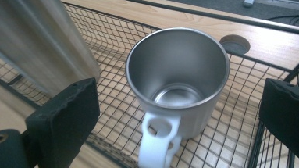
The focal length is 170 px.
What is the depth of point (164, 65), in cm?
20.3
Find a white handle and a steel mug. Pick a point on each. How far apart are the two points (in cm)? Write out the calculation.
White handle: at (156, 142), depth ≈ 11.8 cm
Steel mug: at (178, 77), depth ≈ 22.1 cm
Difference across the image ≈ 4.9 cm
Depth difference = 22.1 - 11.8 = 10.3 cm
Straight-line distance = √(difference across the image² + depth difference²) = √(4.9² + 10.3²) = 11.4 cm
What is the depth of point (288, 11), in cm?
132.7
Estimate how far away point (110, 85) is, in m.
0.26
